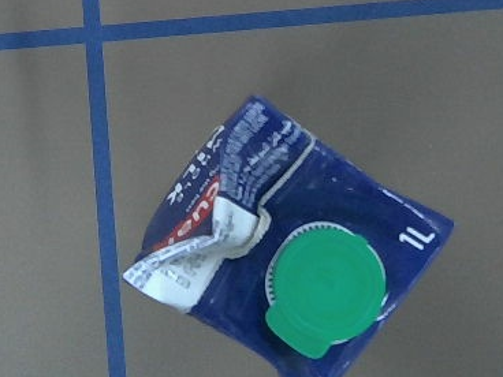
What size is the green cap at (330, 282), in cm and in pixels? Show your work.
Physical size ≈ 3.5 cm
Endpoints: (266, 322), (376, 255)
Size in the image = √((376 − 266)² + (322 − 255)²) = 129 px
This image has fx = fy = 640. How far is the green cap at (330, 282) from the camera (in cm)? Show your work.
Distance = focal length × physical size ÷ size in the image = 640 × 3.5 ÷ 129 = 17.4 cm
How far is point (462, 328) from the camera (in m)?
0.368
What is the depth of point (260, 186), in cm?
18.1
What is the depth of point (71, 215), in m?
0.375
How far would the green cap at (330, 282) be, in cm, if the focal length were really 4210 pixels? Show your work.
Distance = focal length × physical size ÷ size in the image = 4210 × 3.5 ÷ 129 = 114.2 cm
